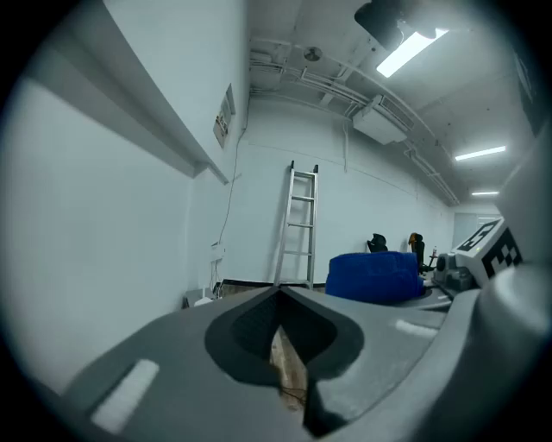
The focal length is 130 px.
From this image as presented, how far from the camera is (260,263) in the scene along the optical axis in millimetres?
1837

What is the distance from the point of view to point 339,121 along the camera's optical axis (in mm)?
1944

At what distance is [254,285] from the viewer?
1823 millimetres

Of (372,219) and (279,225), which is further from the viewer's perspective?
(372,219)

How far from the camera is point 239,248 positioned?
1.777 m

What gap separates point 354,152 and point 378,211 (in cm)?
120.1

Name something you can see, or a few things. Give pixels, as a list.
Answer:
- blue cloth (377, 277)
- router (204, 301)

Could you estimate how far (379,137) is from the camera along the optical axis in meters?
1.769

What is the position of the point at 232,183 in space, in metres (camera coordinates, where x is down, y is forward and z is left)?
(-0.522, 1.687, 0.613)

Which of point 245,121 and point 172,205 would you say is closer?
point 172,205

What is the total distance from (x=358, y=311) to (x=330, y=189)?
2.115 metres

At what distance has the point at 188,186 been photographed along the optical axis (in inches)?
35.99

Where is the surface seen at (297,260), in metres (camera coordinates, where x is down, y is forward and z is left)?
(0.589, 1.932, -0.313)

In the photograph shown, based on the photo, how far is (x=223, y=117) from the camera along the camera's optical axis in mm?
1012

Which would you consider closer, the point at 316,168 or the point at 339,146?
the point at 316,168

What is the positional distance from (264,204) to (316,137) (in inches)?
55.01

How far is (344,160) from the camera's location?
1975 millimetres

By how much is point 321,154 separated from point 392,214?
197.7cm
